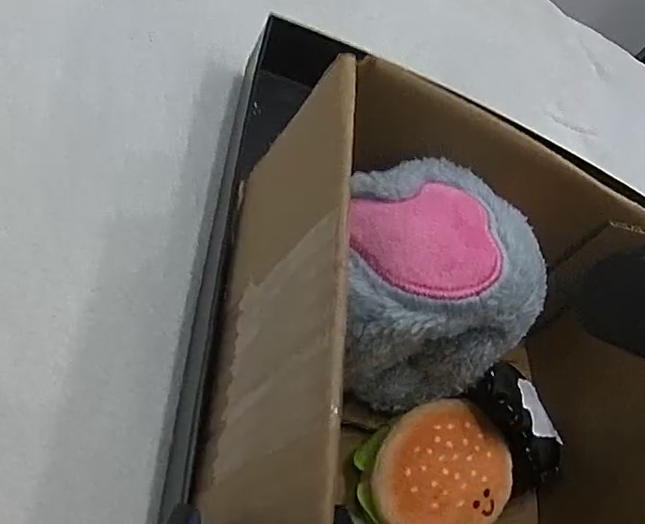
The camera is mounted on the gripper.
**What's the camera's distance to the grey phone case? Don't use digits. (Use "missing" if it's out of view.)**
missing

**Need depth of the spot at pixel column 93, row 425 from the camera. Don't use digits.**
two hundred eleven millimetres

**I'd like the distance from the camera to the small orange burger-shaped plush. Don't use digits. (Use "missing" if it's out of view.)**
two hundred eighteen millimetres

